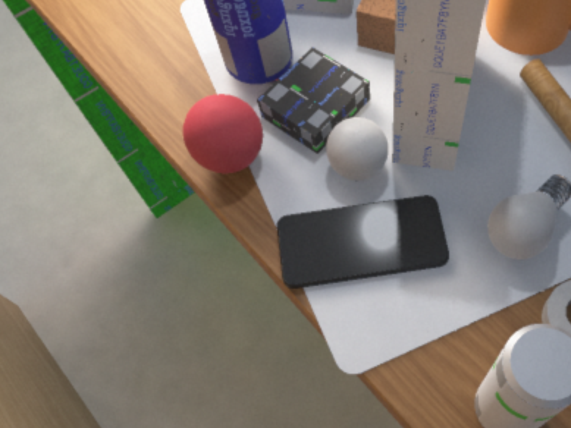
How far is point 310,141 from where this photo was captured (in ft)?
1.94

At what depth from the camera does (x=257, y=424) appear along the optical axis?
123.4 centimetres

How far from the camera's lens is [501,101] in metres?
0.60

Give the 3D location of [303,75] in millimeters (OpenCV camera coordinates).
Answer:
(20, -134, 615)

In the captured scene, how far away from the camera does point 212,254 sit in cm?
143.5

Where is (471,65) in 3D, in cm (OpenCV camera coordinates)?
(13.8, -11.0, 44.9)

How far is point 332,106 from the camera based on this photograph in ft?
1.94

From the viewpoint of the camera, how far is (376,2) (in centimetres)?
62.3

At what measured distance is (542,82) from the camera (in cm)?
57.9

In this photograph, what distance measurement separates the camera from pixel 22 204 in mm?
1570

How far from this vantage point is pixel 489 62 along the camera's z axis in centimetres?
62.9
